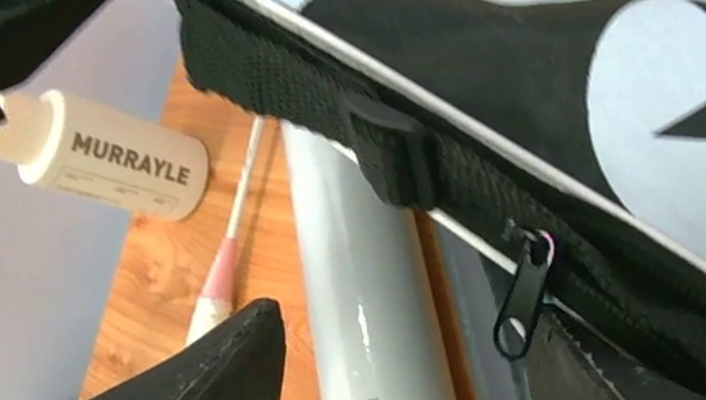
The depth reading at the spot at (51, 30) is 21.8 centimeters.
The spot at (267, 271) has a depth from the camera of 49.1 centimeters.
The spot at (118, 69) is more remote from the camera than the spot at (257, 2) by 51.7 centimeters.
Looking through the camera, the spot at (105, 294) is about 70.1 centimeters away.
